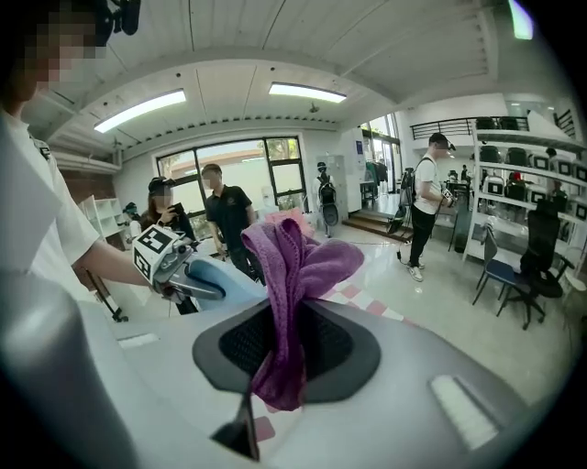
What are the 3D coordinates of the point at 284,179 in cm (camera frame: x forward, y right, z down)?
(362.7, -14.5, -137.4)

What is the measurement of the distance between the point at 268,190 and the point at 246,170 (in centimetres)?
80.1

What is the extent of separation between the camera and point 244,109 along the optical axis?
2183mm

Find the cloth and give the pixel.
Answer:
(294, 265)

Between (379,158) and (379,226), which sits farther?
(379,158)

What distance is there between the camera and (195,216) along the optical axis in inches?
114.69

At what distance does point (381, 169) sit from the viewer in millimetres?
3949

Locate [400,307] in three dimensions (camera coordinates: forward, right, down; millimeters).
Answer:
(1117, 1153, 813)

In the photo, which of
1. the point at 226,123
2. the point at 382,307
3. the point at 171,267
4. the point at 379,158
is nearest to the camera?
the point at 171,267

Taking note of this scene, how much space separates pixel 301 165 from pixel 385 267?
10.472 feet

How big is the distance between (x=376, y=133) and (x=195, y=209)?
253.76 inches

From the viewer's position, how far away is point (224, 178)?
9.966 ft

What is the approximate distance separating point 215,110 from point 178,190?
1.928m

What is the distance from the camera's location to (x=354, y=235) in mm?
2845

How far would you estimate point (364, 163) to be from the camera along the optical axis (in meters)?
3.963

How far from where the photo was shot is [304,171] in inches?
140.11

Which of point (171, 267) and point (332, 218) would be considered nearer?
point (171, 267)

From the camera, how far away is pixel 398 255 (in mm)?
1809
